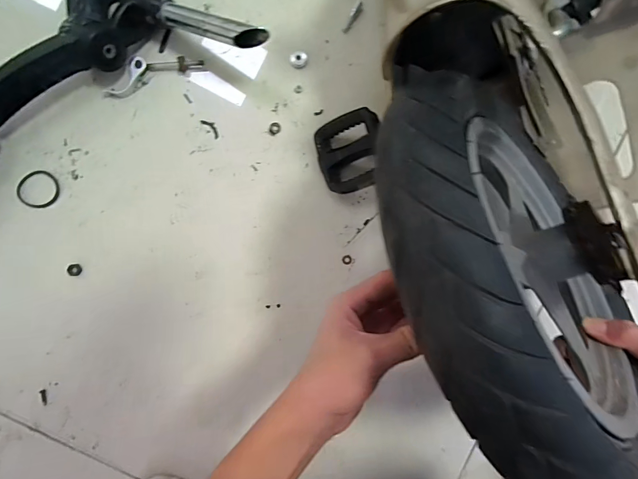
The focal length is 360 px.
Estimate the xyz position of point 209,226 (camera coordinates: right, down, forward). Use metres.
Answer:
(-0.124, -0.016, 0.393)

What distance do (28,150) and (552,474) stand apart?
506mm

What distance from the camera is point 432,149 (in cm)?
17.2

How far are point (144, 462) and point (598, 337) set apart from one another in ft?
1.493

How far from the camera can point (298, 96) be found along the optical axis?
39.5 centimetres

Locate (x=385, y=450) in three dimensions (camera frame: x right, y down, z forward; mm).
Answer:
(76, 241, 431)

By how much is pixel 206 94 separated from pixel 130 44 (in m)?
0.090

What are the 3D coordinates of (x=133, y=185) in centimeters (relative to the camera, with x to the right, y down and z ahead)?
(-20.9, -6.1, 38.7)

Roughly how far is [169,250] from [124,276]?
58 mm

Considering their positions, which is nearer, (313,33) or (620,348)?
(620,348)

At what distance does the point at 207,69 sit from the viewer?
381 millimetres

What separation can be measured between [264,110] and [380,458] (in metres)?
0.419

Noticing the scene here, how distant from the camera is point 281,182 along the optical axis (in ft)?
1.311

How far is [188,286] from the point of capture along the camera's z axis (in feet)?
1.304

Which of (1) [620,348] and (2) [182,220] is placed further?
(2) [182,220]

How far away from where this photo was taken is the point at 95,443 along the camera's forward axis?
0.394m

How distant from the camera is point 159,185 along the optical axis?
15.21 inches

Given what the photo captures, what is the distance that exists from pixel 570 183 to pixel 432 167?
34.1 centimetres

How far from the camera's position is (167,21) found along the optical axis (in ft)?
1.123

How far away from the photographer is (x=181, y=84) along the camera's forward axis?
0.381m

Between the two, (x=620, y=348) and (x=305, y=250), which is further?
(x=305, y=250)
